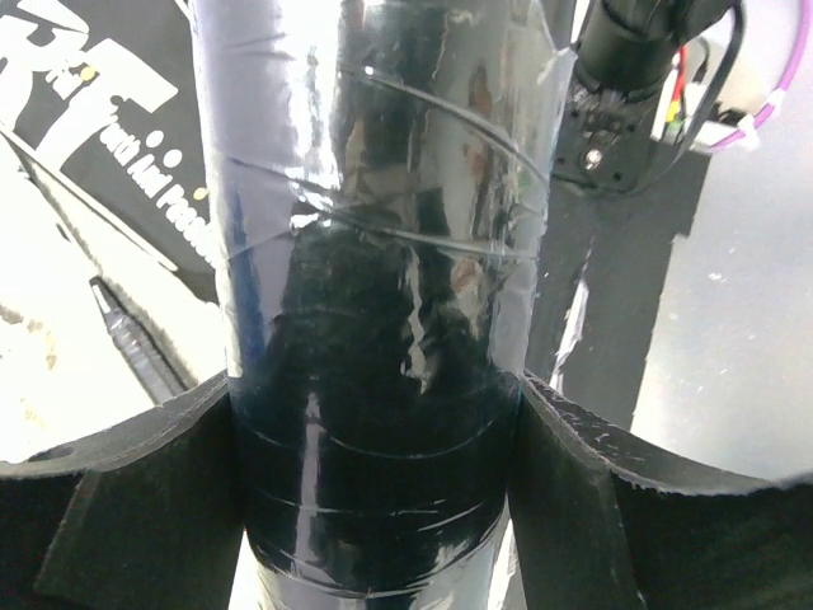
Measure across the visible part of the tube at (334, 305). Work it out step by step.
Real span ~ 5.9 cm
Edges: (221, 305), (530, 305)
Apparent span = 530 - 221 = 309 px
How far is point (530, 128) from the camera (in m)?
0.080
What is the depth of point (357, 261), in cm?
7.7
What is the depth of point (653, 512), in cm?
5.6
